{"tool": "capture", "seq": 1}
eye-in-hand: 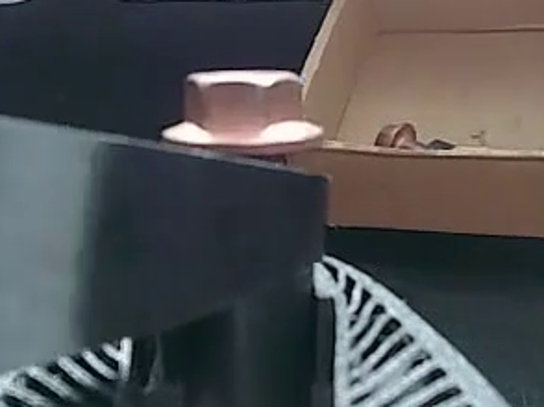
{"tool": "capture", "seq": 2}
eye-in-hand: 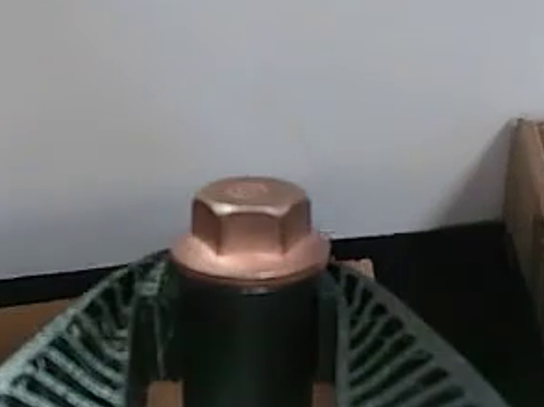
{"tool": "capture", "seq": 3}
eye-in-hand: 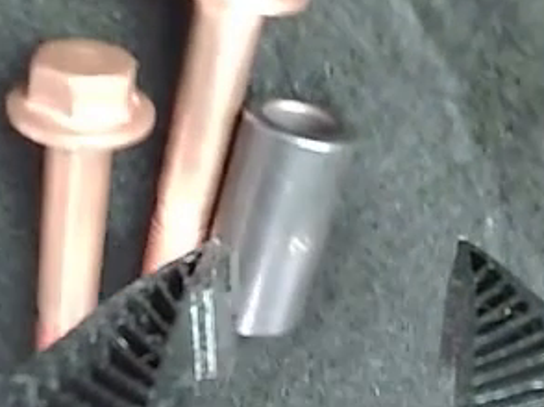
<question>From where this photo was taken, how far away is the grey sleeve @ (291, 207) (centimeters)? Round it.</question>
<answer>15 cm</answer>
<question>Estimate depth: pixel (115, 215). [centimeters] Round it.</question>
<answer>16 cm</answer>
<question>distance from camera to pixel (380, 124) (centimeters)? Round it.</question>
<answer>15 cm</answer>
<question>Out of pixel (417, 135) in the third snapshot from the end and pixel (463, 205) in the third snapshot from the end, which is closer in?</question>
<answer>Pixel (463, 205) in the third snapshot from the end</answer>
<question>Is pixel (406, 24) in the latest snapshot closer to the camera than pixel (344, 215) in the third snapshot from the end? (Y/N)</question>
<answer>Y</answer>
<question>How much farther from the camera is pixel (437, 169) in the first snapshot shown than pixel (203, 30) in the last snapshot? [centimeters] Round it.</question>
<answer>16 cm</answer>
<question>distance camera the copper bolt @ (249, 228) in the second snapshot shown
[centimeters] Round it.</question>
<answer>12 cm</answer>
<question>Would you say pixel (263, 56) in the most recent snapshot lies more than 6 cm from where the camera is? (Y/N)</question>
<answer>Y</answer>
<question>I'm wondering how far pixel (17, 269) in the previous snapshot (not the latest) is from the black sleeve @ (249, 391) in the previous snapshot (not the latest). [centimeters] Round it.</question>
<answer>20 cm</answer>
